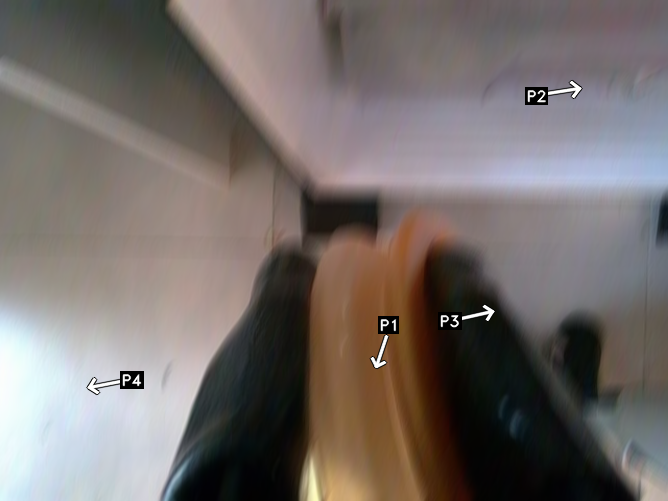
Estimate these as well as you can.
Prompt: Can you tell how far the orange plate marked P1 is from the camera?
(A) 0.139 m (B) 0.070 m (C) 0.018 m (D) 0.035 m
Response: B

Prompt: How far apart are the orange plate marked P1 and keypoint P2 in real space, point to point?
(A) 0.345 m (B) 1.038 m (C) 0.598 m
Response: C

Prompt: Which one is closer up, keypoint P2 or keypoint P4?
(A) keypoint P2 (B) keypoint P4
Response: A

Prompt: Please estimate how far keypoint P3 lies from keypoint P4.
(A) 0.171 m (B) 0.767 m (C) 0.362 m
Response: B

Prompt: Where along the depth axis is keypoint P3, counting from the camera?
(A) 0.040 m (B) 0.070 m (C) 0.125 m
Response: B

